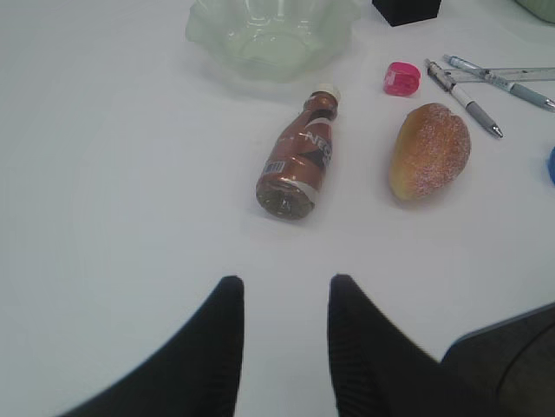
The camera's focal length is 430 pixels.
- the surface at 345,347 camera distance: 9.6 cm
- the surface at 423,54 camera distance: 57.2 cm
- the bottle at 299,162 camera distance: 39.0 cm
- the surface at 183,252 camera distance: 40.5 cm
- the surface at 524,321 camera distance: 35.2 cm
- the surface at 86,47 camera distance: 61.8 cm
